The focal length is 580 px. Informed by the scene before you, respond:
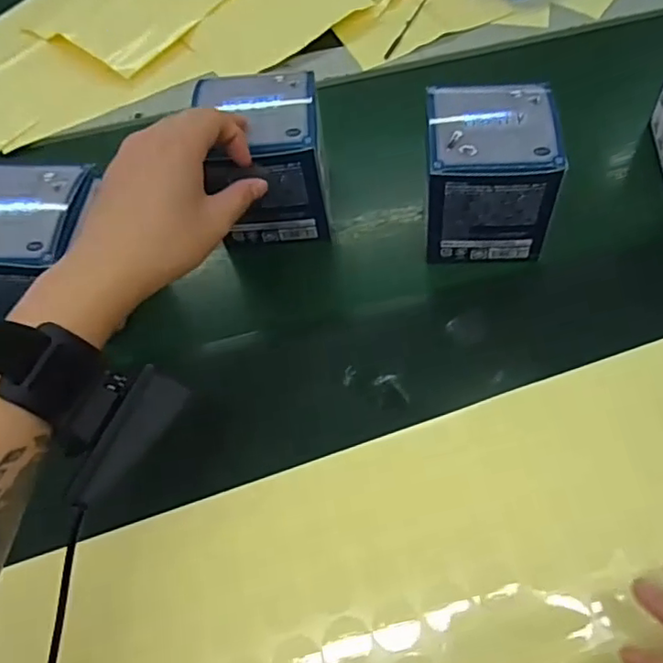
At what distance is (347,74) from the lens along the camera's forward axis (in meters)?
0.531

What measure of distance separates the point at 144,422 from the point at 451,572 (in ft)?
0.591

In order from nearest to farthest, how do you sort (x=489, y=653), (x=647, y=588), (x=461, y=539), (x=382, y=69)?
1. (x=647, y=588)
2. (x=489, y=653)
3. (x=461, y=539)
4. (x=382, y=69)

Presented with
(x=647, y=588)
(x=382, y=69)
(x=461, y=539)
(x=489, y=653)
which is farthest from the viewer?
(x=382, y=69)

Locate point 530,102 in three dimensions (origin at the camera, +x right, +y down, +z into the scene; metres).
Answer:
(0.127, -0.146, 0.355)

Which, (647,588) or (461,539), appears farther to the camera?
(461,539)

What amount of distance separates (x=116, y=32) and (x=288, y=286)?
0.325 metres

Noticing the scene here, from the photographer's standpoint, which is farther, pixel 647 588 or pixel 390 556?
pixel 390 556

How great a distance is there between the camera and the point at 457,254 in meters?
0.409

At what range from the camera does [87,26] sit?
58.1 centimetres

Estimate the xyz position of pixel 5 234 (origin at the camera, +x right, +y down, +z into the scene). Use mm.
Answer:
(-189, -57, 355)

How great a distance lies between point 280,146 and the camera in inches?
14.62

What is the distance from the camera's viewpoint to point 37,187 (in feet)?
1.203

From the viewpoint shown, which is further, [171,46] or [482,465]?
[171,46]

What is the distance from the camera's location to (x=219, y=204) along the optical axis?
0.315 meters

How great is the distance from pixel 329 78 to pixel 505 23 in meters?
0.180

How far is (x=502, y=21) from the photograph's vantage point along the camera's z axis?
1.766 feet

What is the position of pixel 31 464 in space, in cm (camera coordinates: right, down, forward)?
(-11.9, 5.3, 24.6)

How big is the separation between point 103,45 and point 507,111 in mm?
411

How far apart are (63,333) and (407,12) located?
471mm

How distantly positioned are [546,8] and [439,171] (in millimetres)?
331

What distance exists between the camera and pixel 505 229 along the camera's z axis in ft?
1.253

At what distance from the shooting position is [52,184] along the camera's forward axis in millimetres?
367
